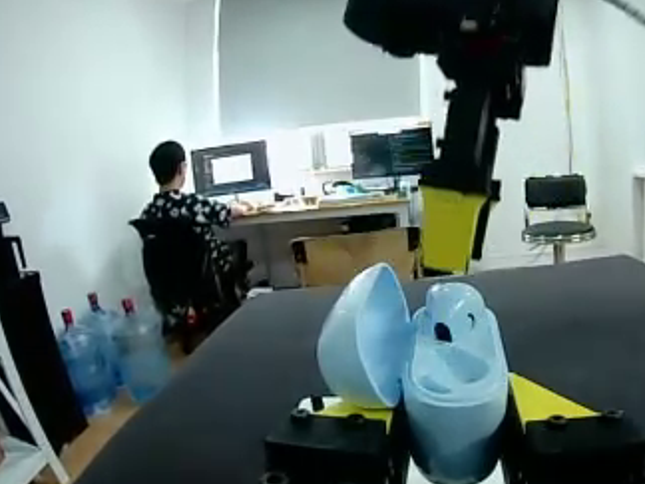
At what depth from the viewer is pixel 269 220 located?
2.35 meters

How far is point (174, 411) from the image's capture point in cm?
38.5

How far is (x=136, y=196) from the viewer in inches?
102.40

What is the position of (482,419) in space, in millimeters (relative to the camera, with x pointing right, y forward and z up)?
(34, 86, -42)

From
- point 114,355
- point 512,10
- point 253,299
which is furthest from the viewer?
point 114,355

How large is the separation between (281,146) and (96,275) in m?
1.54

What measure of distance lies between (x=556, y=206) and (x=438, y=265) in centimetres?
195.3

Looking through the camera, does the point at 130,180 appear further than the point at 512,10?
Yes

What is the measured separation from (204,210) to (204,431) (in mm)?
1635

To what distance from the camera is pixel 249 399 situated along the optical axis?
0.40 metres

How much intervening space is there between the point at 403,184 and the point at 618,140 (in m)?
1.50

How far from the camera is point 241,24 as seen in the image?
2878mm

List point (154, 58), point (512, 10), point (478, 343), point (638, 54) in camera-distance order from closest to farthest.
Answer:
point (478, 343)
point (512, 10)
point (638, 54)
point (154, 58)

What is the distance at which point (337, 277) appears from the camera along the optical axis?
1.55 m

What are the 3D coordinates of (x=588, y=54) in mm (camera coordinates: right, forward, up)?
(1704, 2188, 1282)

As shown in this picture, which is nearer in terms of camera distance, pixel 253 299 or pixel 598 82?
pixel 253 299

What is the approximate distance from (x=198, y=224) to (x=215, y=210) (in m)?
0.11

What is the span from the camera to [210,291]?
2.09 m

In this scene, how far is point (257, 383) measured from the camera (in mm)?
427

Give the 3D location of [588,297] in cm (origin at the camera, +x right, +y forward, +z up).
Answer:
(34.2, 46.7, -7.9)

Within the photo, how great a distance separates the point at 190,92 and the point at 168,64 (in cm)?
29.9

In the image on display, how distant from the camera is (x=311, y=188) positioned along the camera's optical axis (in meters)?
2.76

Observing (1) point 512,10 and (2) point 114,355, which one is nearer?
(1) point 512,10
